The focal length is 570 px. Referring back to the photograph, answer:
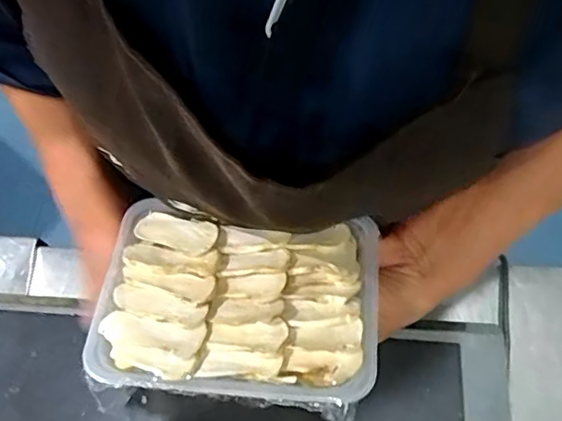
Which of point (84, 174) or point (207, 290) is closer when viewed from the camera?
point (207, 290)

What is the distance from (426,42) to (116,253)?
235mm

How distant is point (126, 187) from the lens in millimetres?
408

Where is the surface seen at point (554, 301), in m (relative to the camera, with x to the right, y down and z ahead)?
(0.264, 0.088, 0.556)

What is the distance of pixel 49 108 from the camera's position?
14.95 inches

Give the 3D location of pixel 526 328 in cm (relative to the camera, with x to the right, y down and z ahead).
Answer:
(23.2, 11.1, 54.4)

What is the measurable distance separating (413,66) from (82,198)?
9.86 inches

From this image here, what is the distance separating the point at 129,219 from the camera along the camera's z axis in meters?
0.37

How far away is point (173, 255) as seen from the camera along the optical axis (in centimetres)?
35.7

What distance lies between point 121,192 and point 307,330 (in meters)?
0.17

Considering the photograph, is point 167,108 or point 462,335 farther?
point 462,335

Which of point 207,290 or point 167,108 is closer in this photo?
point 167,108

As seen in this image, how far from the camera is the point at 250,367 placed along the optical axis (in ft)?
1.03

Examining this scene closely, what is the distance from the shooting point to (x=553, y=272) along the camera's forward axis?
0.57 m

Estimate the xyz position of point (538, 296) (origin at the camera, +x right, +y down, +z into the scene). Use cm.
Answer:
(24.8, 8.3, 55.5)

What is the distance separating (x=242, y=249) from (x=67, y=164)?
13.1 cm

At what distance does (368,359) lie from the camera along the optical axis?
31.5 centimetres

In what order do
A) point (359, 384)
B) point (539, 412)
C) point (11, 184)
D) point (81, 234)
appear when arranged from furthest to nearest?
1. point (11, 184)
2. point (539, 412)
3. point (81, 234)
4. point (359, 384)

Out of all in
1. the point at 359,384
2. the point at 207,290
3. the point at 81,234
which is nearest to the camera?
the point at 359,384

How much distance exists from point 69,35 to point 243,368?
0.19m

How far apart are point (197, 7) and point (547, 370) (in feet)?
1.58

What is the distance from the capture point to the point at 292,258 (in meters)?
0.35

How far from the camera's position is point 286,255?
0.36 m
